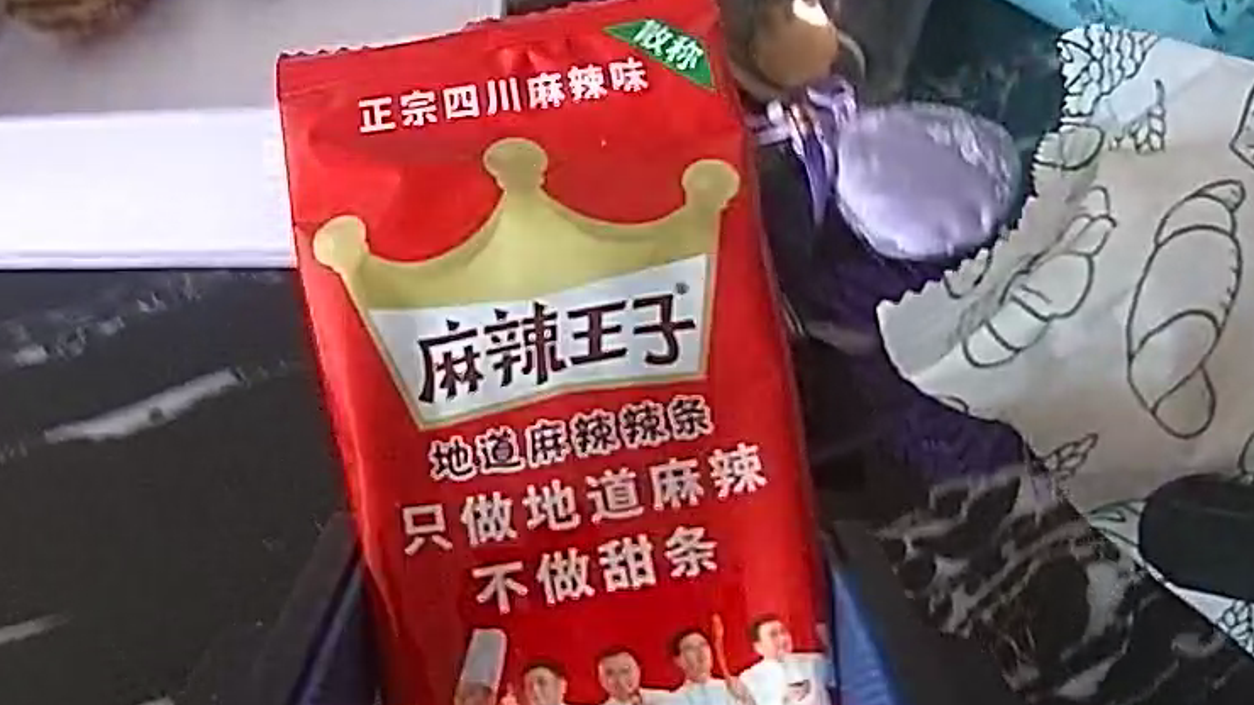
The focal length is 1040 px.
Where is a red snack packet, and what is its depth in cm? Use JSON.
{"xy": [583, 448], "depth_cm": 11.2}
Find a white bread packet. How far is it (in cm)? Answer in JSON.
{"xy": [1226, 278], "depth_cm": 10.8}
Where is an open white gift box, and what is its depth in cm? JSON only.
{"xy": [175, 7], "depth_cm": 39.2}
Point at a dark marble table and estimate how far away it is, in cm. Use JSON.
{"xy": [22, 448], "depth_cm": 25.8}
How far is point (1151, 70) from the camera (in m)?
0.127
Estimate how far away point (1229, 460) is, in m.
0.108
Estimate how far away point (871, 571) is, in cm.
10.4
